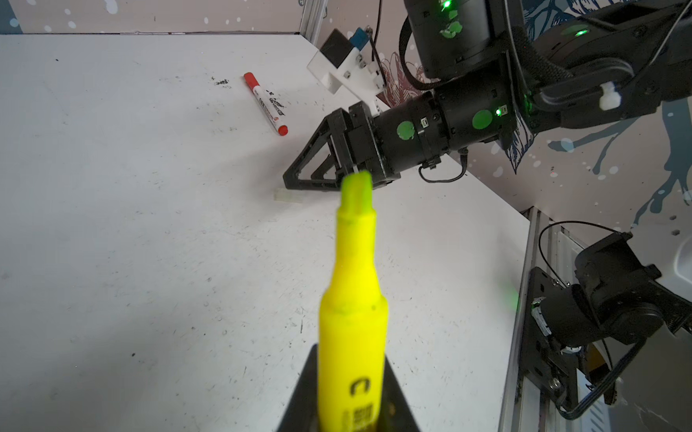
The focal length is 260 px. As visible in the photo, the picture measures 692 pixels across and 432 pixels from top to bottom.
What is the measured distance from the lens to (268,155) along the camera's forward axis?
0.377 meters

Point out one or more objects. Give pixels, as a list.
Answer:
- yellow pen [352,300]

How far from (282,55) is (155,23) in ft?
0.770

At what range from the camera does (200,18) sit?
0.518 metres

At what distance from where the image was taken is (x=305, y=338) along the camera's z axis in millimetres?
254

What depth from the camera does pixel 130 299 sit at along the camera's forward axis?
8.57 inches

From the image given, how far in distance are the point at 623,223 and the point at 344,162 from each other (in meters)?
0.638

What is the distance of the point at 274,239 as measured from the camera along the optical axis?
301 mm

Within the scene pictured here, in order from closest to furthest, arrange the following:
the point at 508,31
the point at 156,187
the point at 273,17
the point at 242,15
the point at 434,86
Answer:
the point at 508,31
the point at 434,86
the point at 156,187
the point at 242,15
the point at 273,17

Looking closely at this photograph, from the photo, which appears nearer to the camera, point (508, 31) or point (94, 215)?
point (508, 31)

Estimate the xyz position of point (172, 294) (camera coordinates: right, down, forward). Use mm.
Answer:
(-150, 63, 231)

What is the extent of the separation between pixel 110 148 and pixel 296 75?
1.211 ft

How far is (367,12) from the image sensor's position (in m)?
0.629

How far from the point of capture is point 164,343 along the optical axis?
0.689 ft

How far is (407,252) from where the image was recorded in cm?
37.1

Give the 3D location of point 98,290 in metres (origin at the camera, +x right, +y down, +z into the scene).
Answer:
(-0.197, 0.056, 0.213)

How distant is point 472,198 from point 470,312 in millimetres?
248

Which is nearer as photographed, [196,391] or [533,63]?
[533,63]
